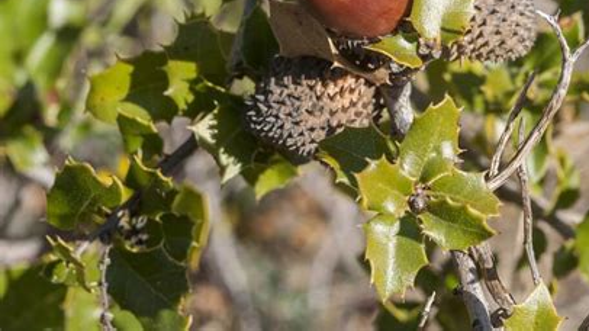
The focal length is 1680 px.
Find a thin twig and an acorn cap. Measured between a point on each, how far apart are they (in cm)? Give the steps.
Thin twig: pixel (550, 105), depth ~ 27.6 cm
Acorn cap: pixel (308, 105), depth ~ 29.1 cm
Offset in the image plane ~ 4.0 cm
Depth offset = 29.1 - 27.6 = 1.5 cm
Straight-line distance = sqrt(offset in the image plane**2 + depth offset**2) = sqrt(4.0**2 + 1.5**2) = 4.3 cm
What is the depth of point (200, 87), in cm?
32.4
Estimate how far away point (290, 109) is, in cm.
29.1
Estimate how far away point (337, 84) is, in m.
0.291
